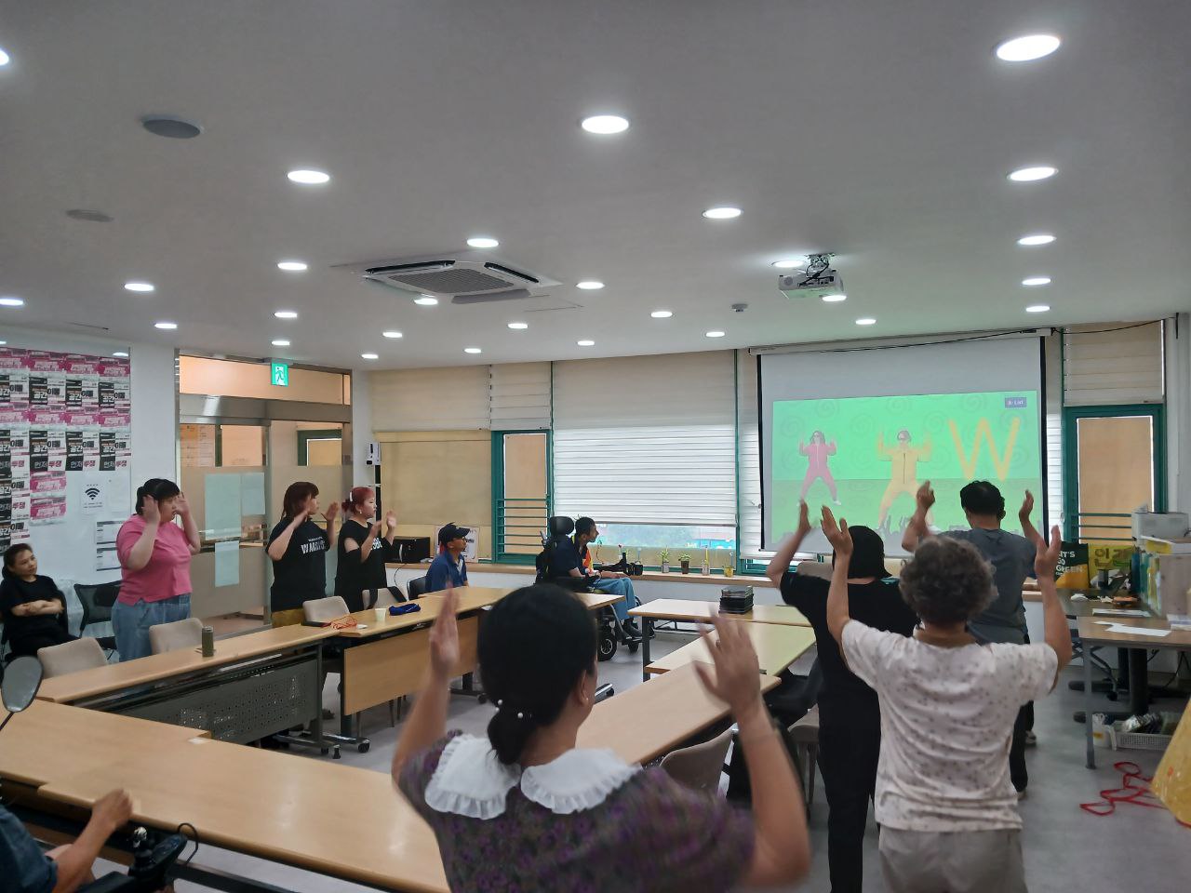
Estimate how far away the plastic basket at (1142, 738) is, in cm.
522.3
